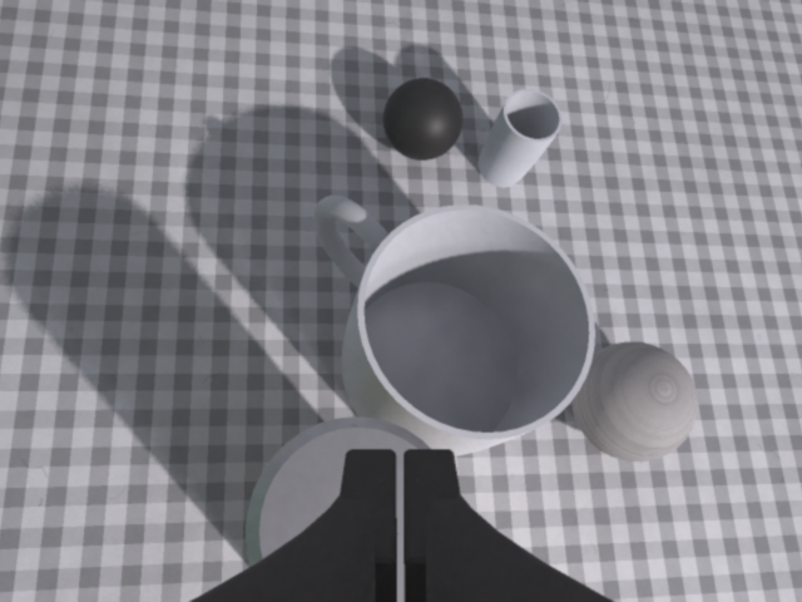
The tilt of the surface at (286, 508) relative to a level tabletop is 0°.
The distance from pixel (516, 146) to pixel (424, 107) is 5.1 cm.
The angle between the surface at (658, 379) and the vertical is 81°.
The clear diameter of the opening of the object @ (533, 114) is 2.8 cm.
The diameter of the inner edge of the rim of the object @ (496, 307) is 9.2 cm.
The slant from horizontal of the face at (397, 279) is 86°.
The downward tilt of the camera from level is 68°.
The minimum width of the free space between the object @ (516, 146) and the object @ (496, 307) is 6.1 cm.
